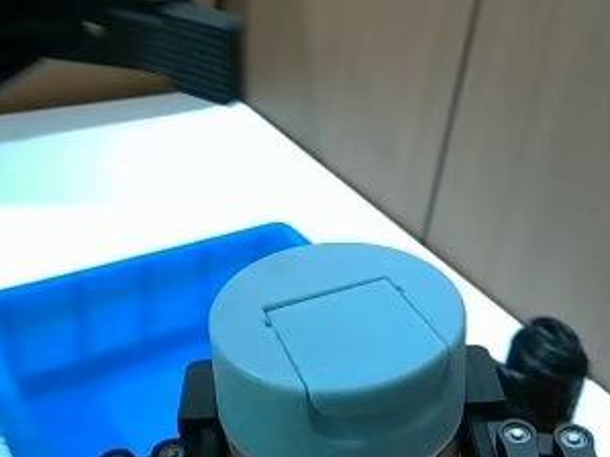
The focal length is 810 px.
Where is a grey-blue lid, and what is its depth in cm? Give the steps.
Position in the image: (335, 335)
Edge pixels: (213, 363), (464, 363)
Size in pixels = 464 - 213 = 251 px
Physical size ≈ 4.2 cm
Depth = focal length · physical size / size in pixels = 810 · 4.2 / 251 = 13.6 cm
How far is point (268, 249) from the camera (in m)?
0.60
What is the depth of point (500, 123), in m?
0.65
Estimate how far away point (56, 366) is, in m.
0.53
